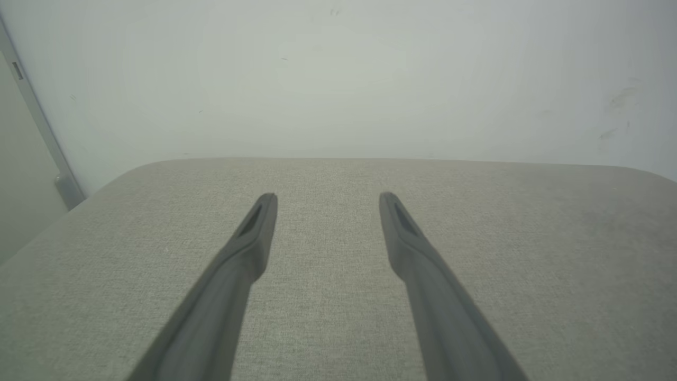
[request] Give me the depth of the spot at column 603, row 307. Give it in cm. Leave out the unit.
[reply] 22.1
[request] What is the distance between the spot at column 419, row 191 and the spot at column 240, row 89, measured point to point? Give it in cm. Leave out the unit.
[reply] 46.5
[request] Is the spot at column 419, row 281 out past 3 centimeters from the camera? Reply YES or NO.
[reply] YES
